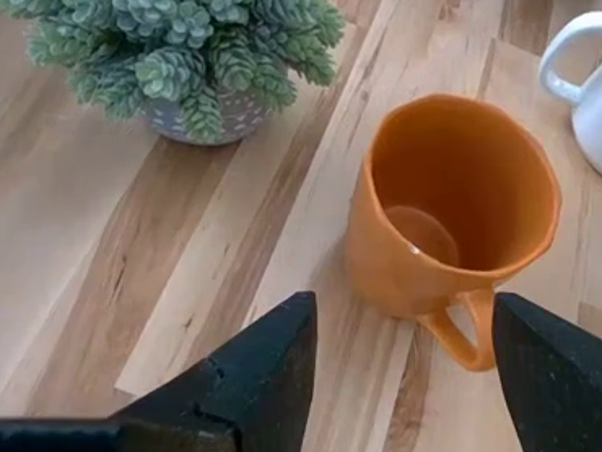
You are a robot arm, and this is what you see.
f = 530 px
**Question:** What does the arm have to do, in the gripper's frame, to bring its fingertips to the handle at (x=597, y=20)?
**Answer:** right: 0.13 meters, up: 0.06 meters, forward: 0.24 meters

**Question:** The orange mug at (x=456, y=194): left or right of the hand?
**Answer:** right

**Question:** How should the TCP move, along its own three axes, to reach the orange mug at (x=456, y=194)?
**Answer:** right: 0.04 meters, down: 0.03 meters, forward: 0.18 meters

